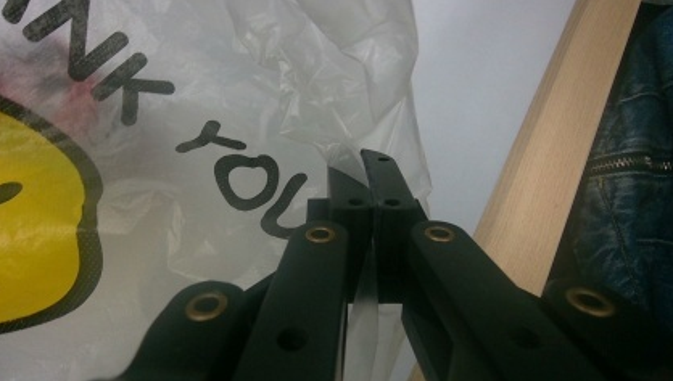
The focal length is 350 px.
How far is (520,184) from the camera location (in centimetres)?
20.4

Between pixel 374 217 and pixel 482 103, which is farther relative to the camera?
pixel 482 103

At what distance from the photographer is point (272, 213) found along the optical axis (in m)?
0.207

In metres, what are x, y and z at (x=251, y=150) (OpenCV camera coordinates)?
(-0.053, -0.025, 0.219)

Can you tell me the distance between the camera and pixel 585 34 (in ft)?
0.775

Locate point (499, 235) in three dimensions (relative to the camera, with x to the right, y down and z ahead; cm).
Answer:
(9.1, 2.5, 19.4)

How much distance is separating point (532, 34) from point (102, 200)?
0.283 metres

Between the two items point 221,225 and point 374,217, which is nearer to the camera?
point 374,217

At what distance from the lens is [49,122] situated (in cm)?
20.1

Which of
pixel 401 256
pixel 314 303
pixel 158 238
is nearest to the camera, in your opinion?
pixel 314 303

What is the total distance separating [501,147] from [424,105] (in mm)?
51

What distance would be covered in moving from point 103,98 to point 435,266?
0.741 ft

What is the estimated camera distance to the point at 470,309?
0.055m

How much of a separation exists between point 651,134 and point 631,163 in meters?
0.022

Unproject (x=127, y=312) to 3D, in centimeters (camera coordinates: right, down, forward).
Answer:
(-11.2, 6.6, 18.7)

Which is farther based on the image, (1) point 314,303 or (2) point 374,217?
(2) point 374,217

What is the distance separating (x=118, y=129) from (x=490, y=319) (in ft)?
0.749

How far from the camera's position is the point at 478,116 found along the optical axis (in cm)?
20.9

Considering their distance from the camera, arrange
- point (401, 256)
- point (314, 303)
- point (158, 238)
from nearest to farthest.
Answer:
point (314, 303), point (401, 256), point (158, 238)

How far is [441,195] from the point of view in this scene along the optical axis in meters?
0.196

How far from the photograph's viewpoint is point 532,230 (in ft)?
0.648

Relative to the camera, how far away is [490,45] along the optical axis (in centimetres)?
22.4

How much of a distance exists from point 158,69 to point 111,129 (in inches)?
1.82
